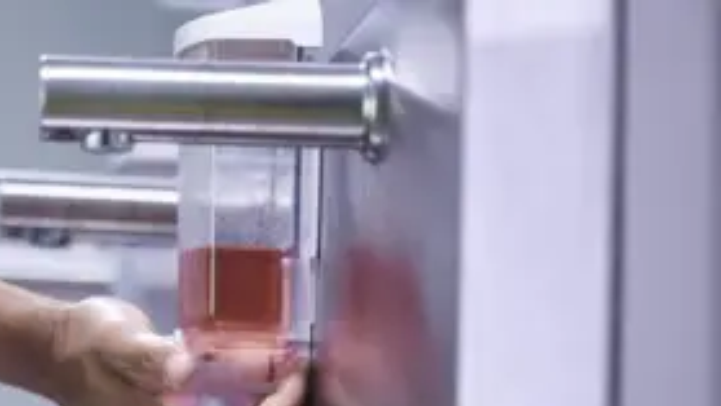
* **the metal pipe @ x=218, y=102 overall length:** 6.7 in
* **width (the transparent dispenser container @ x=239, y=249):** 3.0 in
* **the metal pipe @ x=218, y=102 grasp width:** 1.6 in
